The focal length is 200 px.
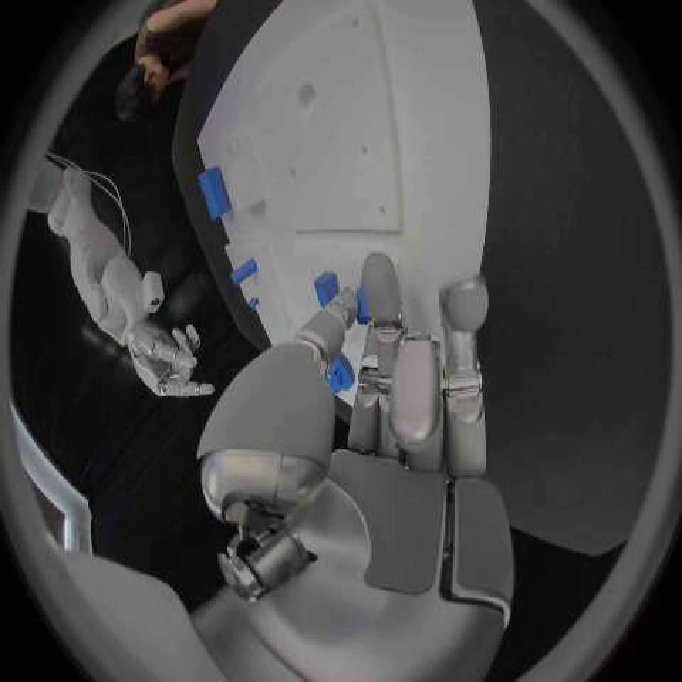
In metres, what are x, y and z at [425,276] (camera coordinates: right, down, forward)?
(0.055, -0.035, 0.118)

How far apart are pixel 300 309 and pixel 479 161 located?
0.714ft

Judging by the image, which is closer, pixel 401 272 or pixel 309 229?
pixel 401 272

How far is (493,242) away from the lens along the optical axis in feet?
0.27

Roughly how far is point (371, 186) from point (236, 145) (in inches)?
6.82

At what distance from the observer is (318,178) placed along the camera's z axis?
0.12 metres

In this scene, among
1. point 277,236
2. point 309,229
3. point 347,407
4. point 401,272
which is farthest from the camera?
point 347,407

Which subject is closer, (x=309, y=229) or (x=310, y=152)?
(x=310, y=152)

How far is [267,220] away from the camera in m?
0.19

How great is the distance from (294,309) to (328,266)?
10.0cm

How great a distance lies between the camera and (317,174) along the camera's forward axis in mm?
119

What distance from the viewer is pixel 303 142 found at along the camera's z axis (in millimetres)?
111

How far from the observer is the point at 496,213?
0.07 m

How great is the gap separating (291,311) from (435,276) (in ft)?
0.64

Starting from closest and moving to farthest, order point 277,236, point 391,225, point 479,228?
point 479,228 < point 391,225 < point 277,236

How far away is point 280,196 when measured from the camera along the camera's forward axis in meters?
0.16

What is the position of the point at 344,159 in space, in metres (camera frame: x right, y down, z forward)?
(0.001, -0.093, 0.101)

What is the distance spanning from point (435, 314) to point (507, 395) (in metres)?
0.08

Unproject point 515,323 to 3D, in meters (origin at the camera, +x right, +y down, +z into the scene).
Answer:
(0.109, -0.010, 0.092)

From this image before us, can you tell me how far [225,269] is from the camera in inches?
16.30

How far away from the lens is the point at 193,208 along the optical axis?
1.269 ft

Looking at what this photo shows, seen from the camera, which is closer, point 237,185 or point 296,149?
point 296,149

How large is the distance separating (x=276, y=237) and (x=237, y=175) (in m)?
0.08
